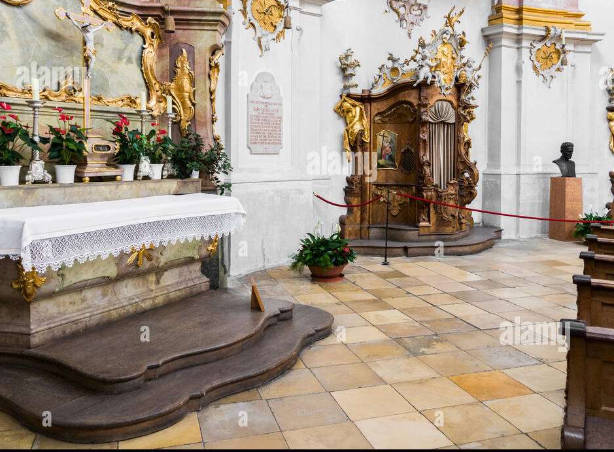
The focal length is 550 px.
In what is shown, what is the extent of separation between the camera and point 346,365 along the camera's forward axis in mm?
4828

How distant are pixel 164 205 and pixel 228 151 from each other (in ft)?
10.0

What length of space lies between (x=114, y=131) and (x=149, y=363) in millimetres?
2734

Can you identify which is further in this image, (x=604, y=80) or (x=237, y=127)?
(x=604, y=80)

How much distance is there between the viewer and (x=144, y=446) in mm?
3571

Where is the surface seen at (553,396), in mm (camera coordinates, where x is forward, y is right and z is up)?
(4110, 1845, -1274)

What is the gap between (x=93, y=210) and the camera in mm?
4632

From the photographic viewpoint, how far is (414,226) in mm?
10562

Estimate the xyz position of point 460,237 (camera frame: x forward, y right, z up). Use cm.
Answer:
(1045, 294, -22)

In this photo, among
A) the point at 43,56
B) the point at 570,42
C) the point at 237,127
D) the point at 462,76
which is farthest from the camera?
the point at 570,42

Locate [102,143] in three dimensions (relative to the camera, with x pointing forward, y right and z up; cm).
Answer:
(560, -202, 82)

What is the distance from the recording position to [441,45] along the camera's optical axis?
1018 centimetres

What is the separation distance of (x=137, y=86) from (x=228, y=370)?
3670mm

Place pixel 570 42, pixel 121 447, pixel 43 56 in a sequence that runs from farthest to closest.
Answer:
pixel 570 42, pixel 43 56, pixel 121 447

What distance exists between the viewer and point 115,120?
620cm

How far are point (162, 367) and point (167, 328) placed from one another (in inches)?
31.1

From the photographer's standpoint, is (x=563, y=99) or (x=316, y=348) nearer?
(x=316, y=348)

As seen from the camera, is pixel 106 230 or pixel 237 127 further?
pixel 237 127

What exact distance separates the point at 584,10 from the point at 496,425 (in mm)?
12536

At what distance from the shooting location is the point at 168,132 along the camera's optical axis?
672 centimetres

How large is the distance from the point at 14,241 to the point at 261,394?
81.9 inches

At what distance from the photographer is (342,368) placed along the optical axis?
4.76 metres

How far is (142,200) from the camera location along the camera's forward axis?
18.0 ft
